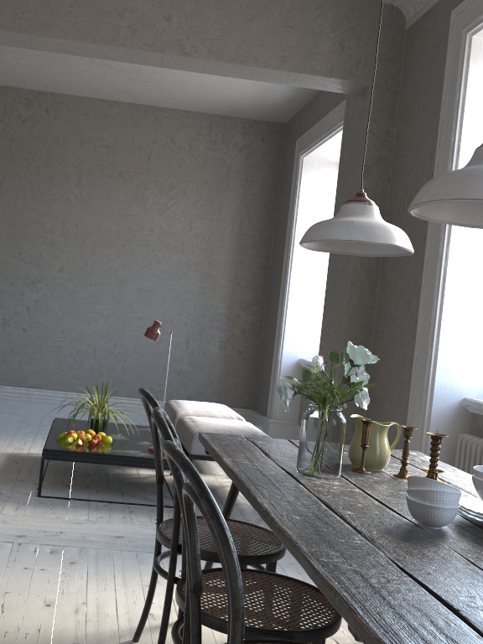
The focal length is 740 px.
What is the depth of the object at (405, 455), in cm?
236.9
